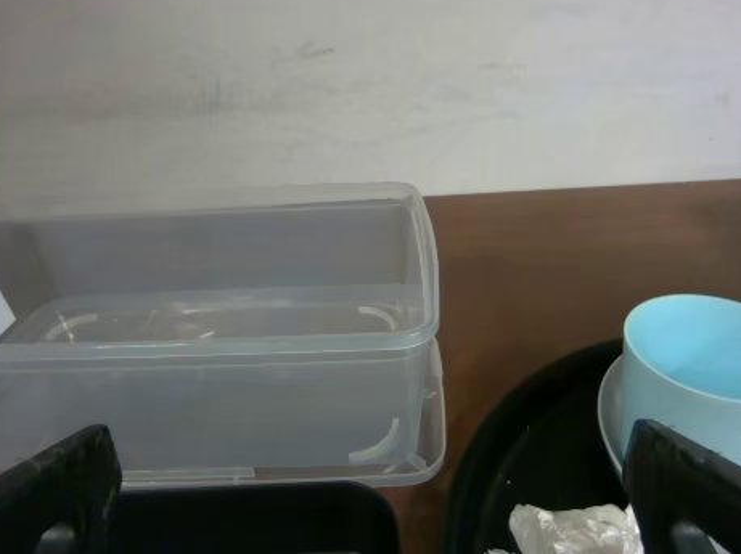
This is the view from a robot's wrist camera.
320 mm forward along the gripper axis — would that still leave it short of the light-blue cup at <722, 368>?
no
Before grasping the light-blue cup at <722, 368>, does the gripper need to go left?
no
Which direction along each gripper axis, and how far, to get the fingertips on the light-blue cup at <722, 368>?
178 mm to the right, 91 mm down and 144 mm forward
